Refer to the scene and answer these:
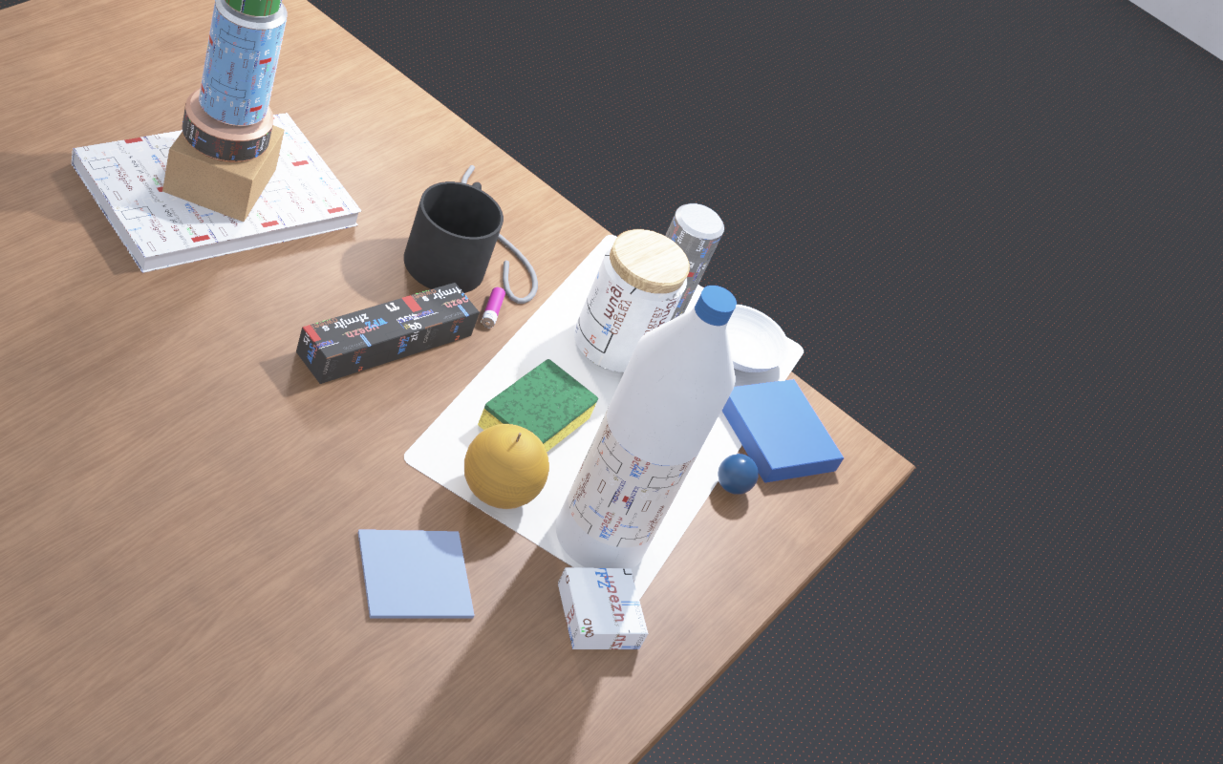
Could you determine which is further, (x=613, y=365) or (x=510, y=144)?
(x=510, y=144)

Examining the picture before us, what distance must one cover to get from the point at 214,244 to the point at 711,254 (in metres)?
0.500

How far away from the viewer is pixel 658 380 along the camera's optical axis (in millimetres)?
1300

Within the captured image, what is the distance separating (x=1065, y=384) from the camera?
318.9 centimetres

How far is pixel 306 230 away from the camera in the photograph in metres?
1.637

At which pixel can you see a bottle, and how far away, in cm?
[650,435], 133.2 cm

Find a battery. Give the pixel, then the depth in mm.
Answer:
(493, 307), 1635 mm

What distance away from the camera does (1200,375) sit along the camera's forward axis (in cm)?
335.6

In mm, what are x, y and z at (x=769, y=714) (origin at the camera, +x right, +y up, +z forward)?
(236, -497, 2396)

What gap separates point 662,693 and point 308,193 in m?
0.645

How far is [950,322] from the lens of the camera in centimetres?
321.0

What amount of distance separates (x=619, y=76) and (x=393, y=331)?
2015 mm

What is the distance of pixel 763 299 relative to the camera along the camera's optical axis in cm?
307.4

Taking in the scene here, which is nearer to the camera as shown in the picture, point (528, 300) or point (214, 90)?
point (214, 90)

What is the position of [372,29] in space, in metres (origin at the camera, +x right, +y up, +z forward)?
(-0.489, 0.722, 3.280)

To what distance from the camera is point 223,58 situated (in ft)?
4.906

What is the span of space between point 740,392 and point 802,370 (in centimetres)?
133.3

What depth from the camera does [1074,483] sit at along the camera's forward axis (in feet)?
9.798
